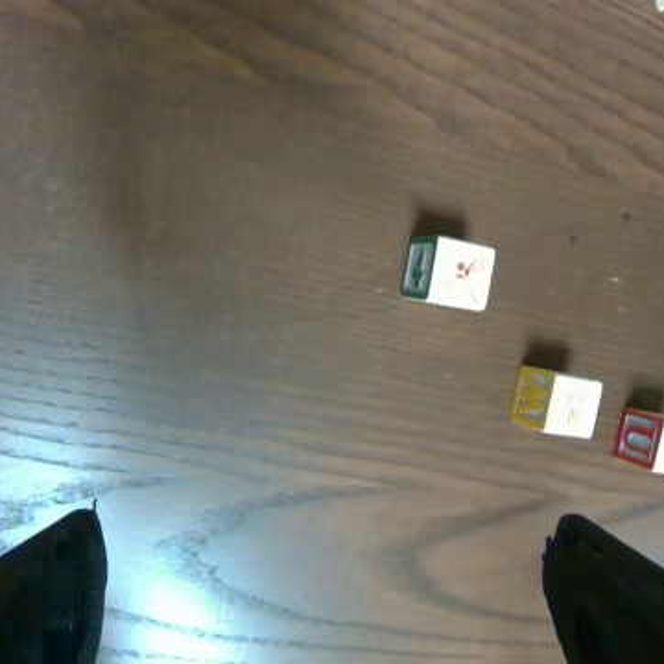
### If you numbered the B-marked block located at <557, 397> and the red-faced cube located at <661, 441> from right to left, which would get number 1: the B-marked block located at <557, 397> or the red-faced cube located at <661, 441>?
the red-faced cube

### Tap the red-faced cube located at <661, 441> on its left side, camera view. Does the red-faced cube located at <661, 441> end up closer or farther, relative to the B-marked block located at <557, 397>?
farther

